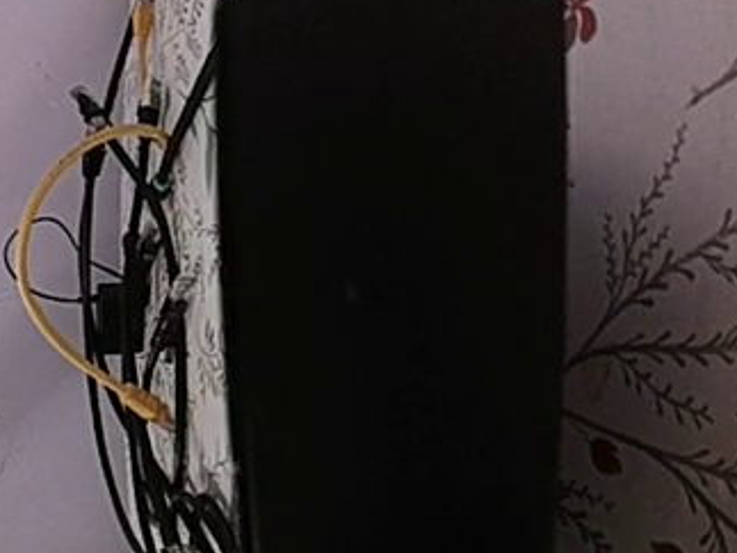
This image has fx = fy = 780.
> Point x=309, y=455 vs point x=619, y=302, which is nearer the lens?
point x=309, y=455
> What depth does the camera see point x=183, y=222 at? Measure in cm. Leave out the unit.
43.3
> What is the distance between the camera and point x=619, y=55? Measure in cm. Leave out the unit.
12.4
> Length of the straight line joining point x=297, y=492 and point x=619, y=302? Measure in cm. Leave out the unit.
8.2
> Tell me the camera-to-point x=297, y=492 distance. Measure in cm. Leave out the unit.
6.1
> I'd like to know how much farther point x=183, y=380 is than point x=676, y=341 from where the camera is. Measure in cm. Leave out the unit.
32.3
